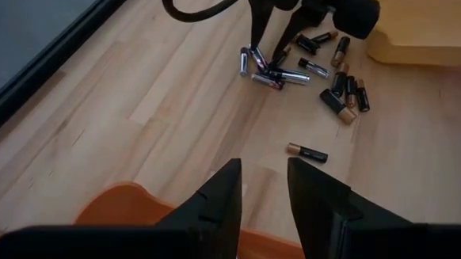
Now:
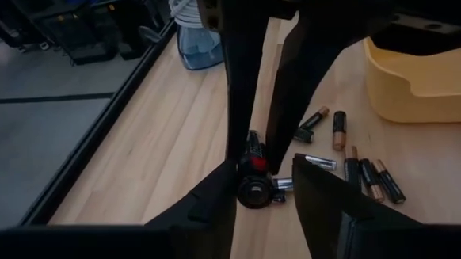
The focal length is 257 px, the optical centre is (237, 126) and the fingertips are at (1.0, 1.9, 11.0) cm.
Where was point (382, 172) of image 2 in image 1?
[361, 88]
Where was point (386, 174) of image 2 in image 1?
[362, 90]
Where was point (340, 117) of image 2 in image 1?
[345, 41]
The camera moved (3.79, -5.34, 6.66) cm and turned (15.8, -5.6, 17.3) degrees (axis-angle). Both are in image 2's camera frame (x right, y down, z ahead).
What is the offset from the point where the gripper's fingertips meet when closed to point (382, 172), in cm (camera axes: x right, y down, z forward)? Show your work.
Same point in image 1: (361, 88)
Lens distortion: small
Corrected for the turn = (361, 88) rotated by (-15.8, 5.6, -17.3) degrees = (383, 118)
Disparity in y = 118 - 172 = -54 px
Pixels from centre = 118 - 126 = -8 px
Depth = (focal length * move down - pixels from centre * move ahead) / disparity = (257 * (-5.34) - (-8) * 6.66) / (-54) = (-1372.38 - (-53.28)) / (-54) = -1319.1 / (-54) = 24.4 cm
Right of the camera = (x - centre x) * depth / focal length = (382 - 237) * 24.4 / 257 = 13.8 cm
Down from the camera = (y - centre y) * depth / focal length = (172 - 126) * 24.4 / 257 = 4.4 cm
From the fingertips = (right, down, depth) - fingertips = (13.8, 4.4, 24.4) - (1.0, 1.9, 11.0) = (12.8, 2.5, 13.4) cm
Is that point where the fingertips would close? no
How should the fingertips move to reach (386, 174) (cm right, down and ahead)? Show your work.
Same point in image 1: (362, 90)
Lens distortion: small
Corrected for the turn = (362, 90) rotated by (-15.8, 5.6, -17.3) degrees = (385, 120)
Disparity in y = 120 - 174 = -54 px
Pixels from centre = 120 - 126 = -6 px
Depth = (focal length * move down - pixels from centre * move ahead) / disparity = (257 * (-5.34) - (-6) * 6.66) / (-54) = (-1372.38 - (-39.96)) / (-54) = -1332.42 / (-54) = 24.7 cm
Right of the camera = (x - centre x) * depth / focal length = (386 - 237) * 24.7 / 257 = 14.3 cm
Down from the camera = (y - centre y) * depth / focal length = (174 - 126) * 24.7 / 257 = 4.6 cm
From the fingertips = (right, down, depth) - fingertips = (14.3, 4.6, 24.7) - (1.0, 1.9, 11.0) = (13.3, 2.7, 13.7) cm
Is that point where the fingertips would close? no
